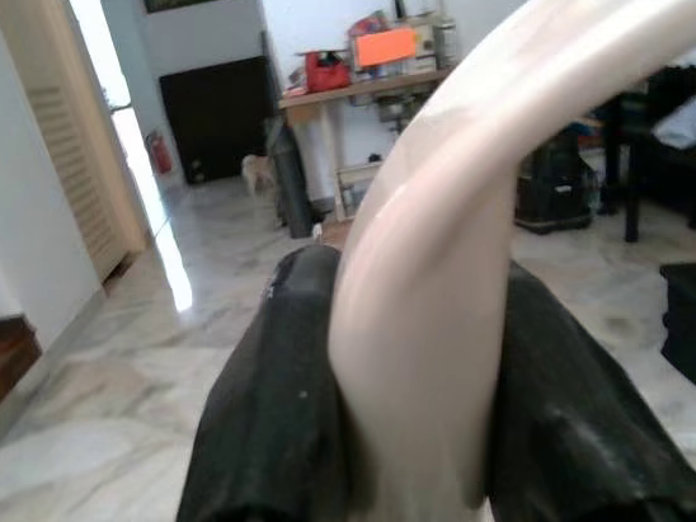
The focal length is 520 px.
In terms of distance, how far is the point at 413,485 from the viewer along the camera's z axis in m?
0.07

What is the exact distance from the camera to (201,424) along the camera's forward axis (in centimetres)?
6.0

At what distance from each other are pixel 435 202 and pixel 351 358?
2.0 centimetres

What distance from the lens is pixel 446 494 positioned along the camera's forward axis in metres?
0.07

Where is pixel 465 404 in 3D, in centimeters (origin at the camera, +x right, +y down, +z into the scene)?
(1.4, 1.7, 6.1)

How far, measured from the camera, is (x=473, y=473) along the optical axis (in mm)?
68

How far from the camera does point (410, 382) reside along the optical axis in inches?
2.31

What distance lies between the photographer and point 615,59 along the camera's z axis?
5.8 cm

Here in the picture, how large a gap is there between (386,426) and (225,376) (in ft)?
0.07

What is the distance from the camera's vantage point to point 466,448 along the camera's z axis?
6.5 cm

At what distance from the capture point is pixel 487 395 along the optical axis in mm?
63

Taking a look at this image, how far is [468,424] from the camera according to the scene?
63 millimetres

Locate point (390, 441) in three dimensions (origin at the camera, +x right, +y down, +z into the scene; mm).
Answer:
(5, 22, 62)

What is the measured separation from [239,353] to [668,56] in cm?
6.1

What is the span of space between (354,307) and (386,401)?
0.038 feet

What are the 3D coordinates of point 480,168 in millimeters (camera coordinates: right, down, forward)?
(16, -11, 62)
